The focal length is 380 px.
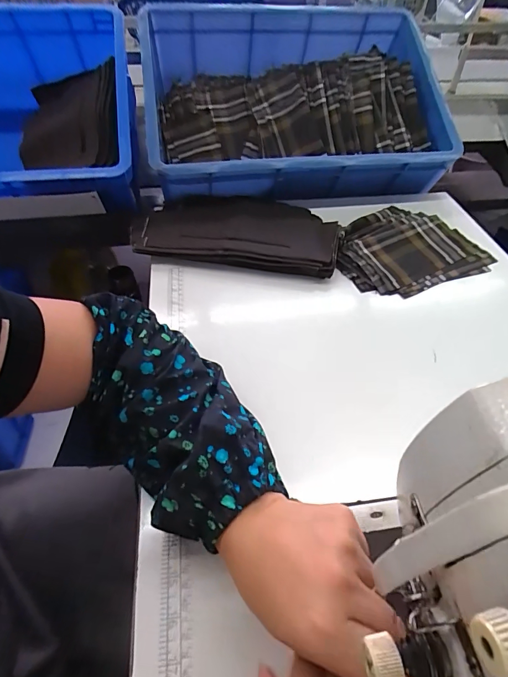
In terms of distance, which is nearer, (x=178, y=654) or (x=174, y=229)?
(x=178, y=654)

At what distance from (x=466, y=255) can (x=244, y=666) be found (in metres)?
0.57

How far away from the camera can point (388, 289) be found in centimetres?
51.5

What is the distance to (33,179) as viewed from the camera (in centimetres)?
56.0

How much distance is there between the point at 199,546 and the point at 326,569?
0.14m

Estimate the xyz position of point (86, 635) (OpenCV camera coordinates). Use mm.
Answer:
(-163, 288, 368)

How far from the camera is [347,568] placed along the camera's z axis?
0.672 feet

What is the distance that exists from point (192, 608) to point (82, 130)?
0.73m

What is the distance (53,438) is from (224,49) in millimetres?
821

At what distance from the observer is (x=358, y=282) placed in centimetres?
52.4

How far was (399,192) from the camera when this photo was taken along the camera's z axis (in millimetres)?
710

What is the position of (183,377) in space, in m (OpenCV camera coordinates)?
(-0.059, 0.033, 0.317)

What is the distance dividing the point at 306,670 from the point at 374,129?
73.9cm

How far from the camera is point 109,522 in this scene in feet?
1.30

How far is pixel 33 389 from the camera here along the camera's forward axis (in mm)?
300

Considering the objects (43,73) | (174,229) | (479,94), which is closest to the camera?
(174,229)

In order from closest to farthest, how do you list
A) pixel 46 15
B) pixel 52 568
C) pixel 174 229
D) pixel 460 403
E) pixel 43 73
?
pixel 460 403
pixel 52 568
pixel 174 229
pixel 46 15
pixel 43 73

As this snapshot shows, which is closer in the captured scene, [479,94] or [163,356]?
[163,356]

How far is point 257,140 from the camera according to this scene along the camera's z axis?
65.7cm

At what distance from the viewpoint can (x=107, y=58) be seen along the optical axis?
0.63 meters

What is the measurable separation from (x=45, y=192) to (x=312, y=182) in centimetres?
42.2

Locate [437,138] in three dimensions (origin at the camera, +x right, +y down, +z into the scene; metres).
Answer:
(0.311, -0.338, 0.640)
